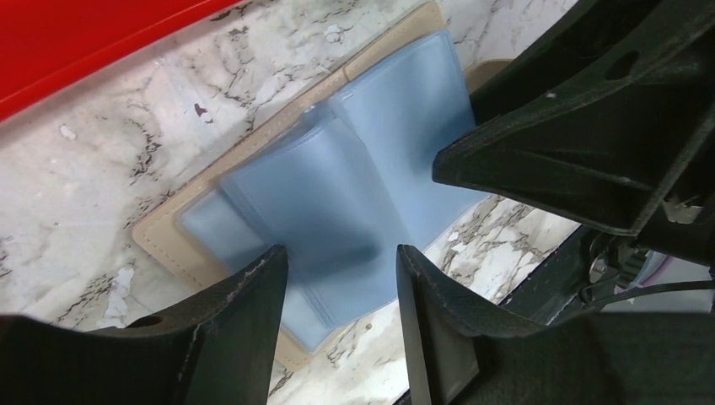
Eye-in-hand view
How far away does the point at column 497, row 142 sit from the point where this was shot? roughly 138 millimetres
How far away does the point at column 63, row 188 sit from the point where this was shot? roughly 113 millimetres
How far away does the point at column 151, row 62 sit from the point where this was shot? roughly 117 millimetres
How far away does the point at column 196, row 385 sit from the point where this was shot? roughly 61 millimetres
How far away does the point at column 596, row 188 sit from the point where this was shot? roughly 140 millimetres
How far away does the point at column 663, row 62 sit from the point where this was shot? roughly 94 millimetres
